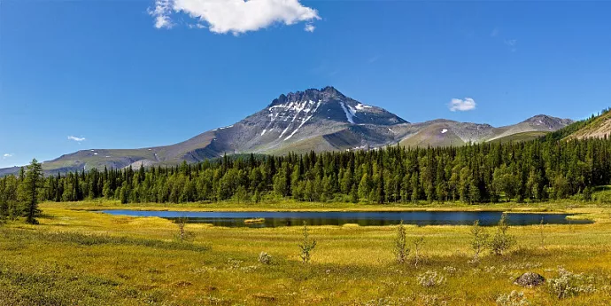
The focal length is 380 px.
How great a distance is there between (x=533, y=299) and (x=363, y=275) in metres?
12.0

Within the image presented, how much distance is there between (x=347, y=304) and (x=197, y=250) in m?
25.0

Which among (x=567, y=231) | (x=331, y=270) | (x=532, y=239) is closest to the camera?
(x=331, y=270)

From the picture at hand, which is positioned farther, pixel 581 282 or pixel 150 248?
pixel 150 248

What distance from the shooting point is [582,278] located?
24250 mm

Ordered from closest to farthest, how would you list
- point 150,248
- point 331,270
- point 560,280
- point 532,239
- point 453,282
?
point 560,280 → point 453,282 → point 331,270 → point 150,248 → point 532,239

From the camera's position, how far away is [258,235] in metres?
65.0

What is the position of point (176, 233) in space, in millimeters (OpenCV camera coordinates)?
(-21255, 13294, 63281)

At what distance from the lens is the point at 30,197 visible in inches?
2963

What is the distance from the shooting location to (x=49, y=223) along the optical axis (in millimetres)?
75812

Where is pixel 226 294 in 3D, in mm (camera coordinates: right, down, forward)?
(-5097, 9056, 24672)

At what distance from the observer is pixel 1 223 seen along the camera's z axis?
63000 millimetres

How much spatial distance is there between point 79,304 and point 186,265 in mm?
14026

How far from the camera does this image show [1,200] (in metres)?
76.1

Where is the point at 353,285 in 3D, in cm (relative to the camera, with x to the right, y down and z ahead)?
(335, 916, 2662)

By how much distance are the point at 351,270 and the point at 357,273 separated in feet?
6.29

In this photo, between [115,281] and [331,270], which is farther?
[331,270]

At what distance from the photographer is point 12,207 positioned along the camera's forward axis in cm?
7650

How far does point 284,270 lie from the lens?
3269cm

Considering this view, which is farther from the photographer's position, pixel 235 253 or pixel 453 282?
pixel 235 253

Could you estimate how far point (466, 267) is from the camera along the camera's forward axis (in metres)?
32.7

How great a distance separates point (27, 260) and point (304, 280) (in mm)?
21479

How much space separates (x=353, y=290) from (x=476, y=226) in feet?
66.9
